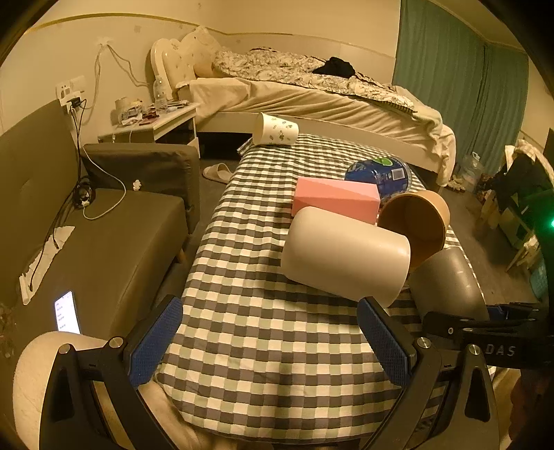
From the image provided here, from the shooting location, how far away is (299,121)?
43.08 inches

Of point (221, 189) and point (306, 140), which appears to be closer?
point (306, 140)

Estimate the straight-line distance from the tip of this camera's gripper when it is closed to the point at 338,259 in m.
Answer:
0.059

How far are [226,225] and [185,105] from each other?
106.1 cm

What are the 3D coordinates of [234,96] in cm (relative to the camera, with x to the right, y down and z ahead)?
(-20.4, -83.7, 105.6)

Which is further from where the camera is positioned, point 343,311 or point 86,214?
point 86,214

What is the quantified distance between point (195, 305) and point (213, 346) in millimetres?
41

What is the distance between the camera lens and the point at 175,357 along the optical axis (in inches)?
5.44

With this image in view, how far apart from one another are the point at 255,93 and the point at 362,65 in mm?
1845

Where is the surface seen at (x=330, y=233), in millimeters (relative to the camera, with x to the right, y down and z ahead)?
(46, -3, 157)

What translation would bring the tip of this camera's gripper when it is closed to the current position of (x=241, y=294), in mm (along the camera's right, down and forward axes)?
(-24, 17, 55)

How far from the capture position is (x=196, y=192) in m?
0.682

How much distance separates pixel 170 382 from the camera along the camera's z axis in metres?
0.123

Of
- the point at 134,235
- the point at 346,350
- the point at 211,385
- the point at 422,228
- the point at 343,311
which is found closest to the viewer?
the point at 211,385

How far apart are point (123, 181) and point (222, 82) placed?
0.871 m

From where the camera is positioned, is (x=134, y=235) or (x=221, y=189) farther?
(x=221, y=189)

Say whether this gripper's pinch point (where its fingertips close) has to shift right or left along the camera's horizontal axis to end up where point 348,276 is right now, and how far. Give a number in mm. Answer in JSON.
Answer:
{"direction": "right", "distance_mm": 61}

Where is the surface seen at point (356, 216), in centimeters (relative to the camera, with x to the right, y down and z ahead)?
(9.2, -2.2, 21.3)

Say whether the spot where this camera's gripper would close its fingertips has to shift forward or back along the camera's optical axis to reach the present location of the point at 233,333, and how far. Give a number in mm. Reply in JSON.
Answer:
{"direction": "forward", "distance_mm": 29}

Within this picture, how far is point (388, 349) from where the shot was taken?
7.1cm

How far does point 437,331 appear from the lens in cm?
11.7

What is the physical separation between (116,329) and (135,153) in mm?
541

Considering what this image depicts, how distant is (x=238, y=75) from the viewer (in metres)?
1.095

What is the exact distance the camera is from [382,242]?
0.490 feet

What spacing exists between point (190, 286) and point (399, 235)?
0.631ft

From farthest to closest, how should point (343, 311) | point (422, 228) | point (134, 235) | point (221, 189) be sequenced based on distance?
point (221, 189)
point (134, 235)
point (422, 228)
point (343, 311)

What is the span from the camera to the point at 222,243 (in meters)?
0.226
